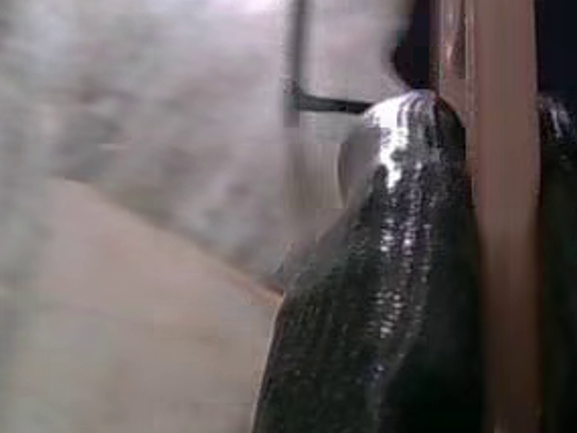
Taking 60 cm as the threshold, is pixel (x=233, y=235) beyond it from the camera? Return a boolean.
true

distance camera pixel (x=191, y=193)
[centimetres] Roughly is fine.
92 cm

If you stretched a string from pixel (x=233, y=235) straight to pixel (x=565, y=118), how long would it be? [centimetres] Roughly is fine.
82 cm

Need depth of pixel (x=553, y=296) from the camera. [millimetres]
63 mm

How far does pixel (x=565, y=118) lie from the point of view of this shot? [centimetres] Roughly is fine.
7 cm

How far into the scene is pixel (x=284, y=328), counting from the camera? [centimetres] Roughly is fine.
7 cm

